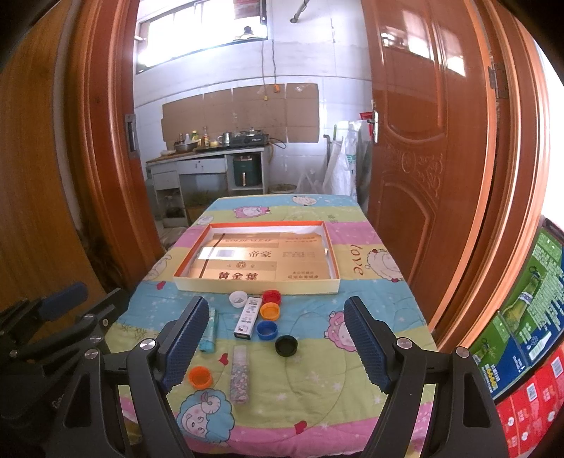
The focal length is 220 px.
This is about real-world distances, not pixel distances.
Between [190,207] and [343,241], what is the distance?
188.7 cm

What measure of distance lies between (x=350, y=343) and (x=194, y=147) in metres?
2.081

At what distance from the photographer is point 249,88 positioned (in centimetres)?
184.9

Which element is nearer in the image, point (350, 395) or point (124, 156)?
point (350, 395)

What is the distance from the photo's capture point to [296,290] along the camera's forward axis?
14.11 inches

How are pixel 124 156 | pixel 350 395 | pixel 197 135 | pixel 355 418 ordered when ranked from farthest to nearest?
pixel 197 135 > pixel 124 156 > pixel 350 395 > pixel 355 418

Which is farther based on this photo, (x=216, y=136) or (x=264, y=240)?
(x=216, y=136)

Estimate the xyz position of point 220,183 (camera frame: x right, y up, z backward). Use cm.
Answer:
(-60.4, 59.5, -214.6)

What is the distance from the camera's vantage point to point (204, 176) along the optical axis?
7.003 ft

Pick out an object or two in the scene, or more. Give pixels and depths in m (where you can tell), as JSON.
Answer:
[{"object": "white lighter", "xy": [248, 317], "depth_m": 0.313}, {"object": "cartoon-sheep cloth", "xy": [370, 267], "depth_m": 0.417}, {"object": "teal lighter", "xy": [209, 329]}, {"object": "shallow cardboard tray", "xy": [257, 285], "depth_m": 0.357}, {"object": "patterned lighter", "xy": [239, 373], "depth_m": 0.222}, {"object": "kitchen counter", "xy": [208, 155], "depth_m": 1.708}]

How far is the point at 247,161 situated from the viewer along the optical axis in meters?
1.868

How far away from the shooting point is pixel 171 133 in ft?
6.918

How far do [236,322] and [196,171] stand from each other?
1822mm

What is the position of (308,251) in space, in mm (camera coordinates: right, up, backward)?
(64, -23, -467)

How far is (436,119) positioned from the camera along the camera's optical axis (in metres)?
0.471

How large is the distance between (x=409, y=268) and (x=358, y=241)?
1.412 ft

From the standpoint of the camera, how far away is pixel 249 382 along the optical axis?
22.7 centimetres

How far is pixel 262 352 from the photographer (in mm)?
267
